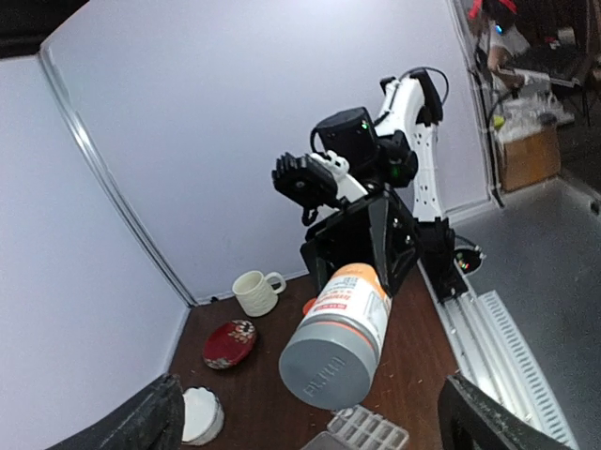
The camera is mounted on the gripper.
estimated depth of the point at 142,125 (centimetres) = 73
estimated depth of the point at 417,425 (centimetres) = 42
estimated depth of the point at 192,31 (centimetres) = 61
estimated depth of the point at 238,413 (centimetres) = 57
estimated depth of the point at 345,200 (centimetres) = 29
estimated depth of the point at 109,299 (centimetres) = 70
